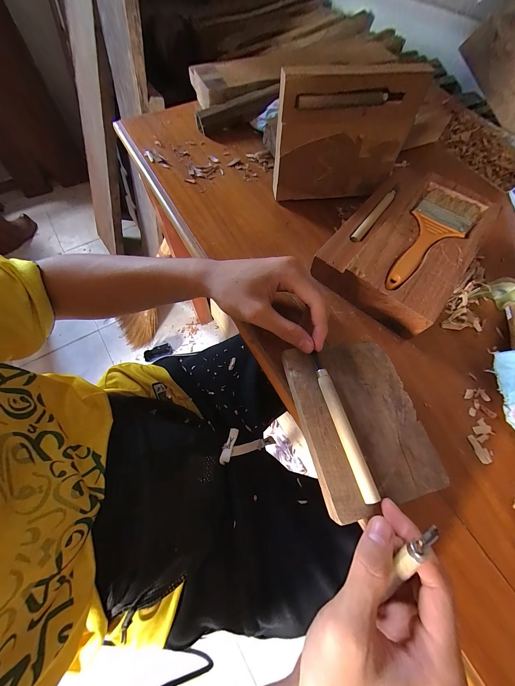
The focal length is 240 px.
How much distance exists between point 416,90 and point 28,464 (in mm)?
553

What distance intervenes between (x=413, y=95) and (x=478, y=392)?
34.0 cm

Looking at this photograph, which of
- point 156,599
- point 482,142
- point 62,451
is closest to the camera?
point 62,451

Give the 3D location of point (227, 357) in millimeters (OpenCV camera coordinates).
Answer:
(-51, 24, 412)

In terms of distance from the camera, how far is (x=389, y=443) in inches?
8.17

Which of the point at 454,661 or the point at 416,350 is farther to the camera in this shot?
the point at 416,350

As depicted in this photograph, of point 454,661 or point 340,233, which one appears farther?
point 340,233

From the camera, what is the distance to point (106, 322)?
3.431 feet

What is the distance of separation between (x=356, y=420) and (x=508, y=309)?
0.818 ft

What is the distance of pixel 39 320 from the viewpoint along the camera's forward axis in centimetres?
28.0

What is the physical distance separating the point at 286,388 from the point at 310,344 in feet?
0.216

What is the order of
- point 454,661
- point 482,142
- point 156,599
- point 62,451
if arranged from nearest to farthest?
1. point 454,661
2. point 62,451
3. point 156,599
4. point 482,142

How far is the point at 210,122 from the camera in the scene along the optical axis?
1.387 ft

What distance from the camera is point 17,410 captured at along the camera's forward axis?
0.233 meters

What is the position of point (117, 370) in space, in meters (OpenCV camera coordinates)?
(-0.225, 0.044, 0.393)

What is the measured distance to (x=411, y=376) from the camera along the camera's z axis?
0.272 m

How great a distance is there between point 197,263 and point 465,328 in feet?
1.052

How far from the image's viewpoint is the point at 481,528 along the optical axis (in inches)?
8.58

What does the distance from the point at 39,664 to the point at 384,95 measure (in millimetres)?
599

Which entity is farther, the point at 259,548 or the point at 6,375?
the point at 259,548

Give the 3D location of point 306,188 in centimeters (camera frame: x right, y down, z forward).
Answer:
(7.0, -22.1, 35.0)

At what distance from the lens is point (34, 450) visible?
0.232 metres

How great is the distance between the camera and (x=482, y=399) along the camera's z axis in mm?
262
